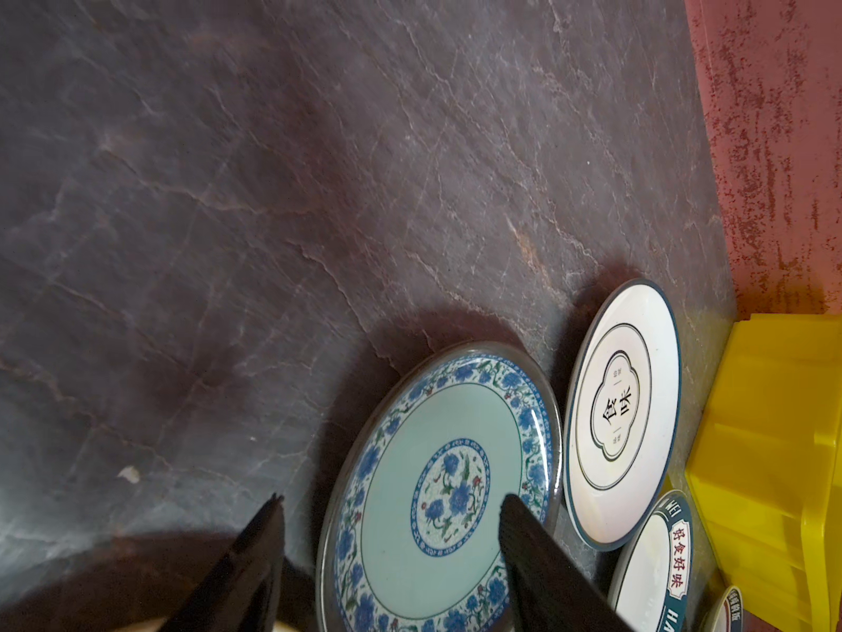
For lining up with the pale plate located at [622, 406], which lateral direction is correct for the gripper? right
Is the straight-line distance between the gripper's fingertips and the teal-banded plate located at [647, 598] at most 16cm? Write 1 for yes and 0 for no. 0
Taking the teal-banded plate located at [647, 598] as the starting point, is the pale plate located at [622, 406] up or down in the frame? up
